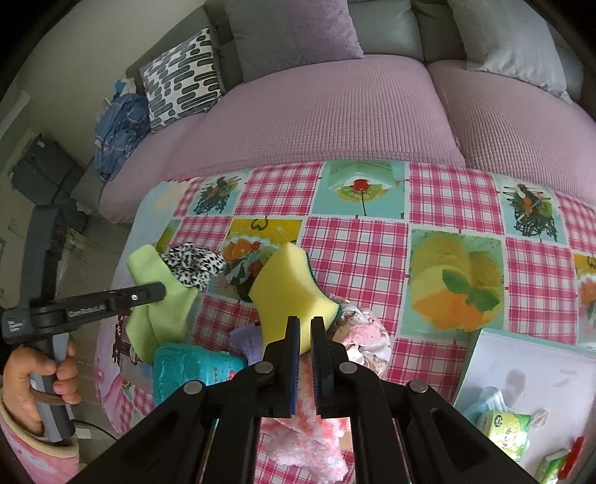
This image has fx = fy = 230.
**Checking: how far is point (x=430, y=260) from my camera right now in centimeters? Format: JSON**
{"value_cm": 20.8}

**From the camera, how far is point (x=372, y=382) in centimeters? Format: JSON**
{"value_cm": 6.9}

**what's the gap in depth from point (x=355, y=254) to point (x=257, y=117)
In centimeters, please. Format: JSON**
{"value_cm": 21.0}

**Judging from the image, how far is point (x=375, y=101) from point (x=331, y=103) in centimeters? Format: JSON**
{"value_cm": 9.0}

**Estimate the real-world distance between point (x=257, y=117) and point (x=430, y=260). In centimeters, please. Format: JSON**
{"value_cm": 47.8}

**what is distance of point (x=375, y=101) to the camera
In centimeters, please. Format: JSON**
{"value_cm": 34.3}

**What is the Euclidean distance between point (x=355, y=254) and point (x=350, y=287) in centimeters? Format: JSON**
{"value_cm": 3.7}

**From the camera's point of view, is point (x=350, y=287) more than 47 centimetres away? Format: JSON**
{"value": false}

